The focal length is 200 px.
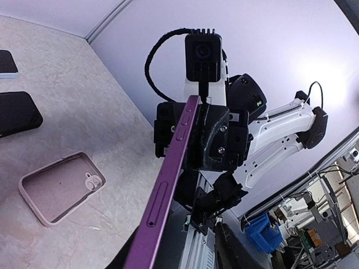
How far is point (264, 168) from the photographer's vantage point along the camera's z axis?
18.64 inches

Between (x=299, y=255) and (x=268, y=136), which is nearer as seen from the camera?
(x=268, y=136)

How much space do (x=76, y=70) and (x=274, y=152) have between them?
0.578 m

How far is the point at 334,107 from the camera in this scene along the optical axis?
0.601 metres

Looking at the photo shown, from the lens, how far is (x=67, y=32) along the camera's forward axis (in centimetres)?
60.9

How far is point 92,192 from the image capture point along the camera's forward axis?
0.955 ft

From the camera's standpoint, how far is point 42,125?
0.283m

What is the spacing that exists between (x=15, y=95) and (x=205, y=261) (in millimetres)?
520

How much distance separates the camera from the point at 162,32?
27.24 inches

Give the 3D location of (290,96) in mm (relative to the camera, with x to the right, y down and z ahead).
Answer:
(401, -137, 638)

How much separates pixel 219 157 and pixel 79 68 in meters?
0.510

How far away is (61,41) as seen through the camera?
0.499m

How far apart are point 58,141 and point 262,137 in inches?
14.37

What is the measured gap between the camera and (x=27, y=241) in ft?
0.507

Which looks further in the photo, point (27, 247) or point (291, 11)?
point (291, 11)

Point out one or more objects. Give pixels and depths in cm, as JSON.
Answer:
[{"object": "phone", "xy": [18, 114], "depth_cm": 23.4}]

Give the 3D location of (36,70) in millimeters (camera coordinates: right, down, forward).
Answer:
(-312, -139, 338)

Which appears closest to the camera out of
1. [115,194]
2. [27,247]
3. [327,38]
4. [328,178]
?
[27,247]
